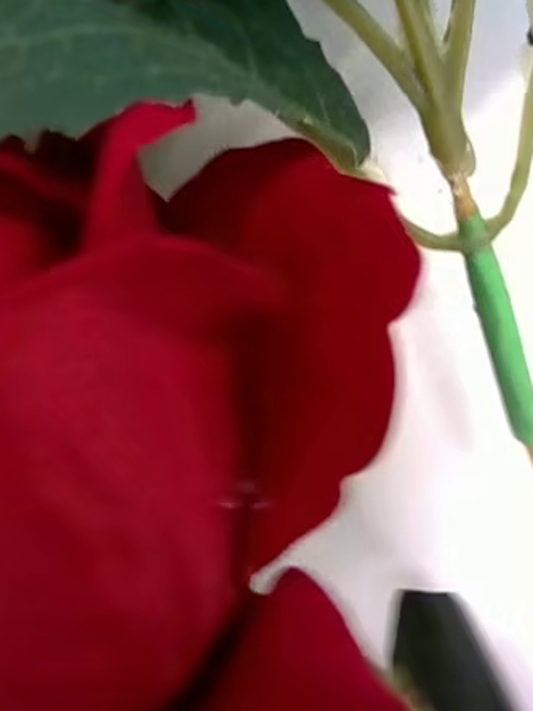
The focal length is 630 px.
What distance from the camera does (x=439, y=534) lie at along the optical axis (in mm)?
127

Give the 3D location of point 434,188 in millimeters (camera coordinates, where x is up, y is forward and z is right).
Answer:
(31, 117, 31)

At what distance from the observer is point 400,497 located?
123mm

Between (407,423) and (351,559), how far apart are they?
2.8 cm

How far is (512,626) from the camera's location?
0.136m

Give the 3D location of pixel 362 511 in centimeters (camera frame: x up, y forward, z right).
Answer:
(-2.9, 12.2, 1.8)

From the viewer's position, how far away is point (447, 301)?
0.121 m

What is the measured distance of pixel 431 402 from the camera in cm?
12.2

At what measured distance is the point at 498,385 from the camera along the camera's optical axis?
0.126 metres

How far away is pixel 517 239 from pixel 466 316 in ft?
0.060

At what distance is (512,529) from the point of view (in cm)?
13.2

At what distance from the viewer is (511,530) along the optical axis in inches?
5.18

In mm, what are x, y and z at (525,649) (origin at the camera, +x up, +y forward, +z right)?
(-60, 137, 53)

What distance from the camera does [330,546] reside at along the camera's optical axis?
0.397ft
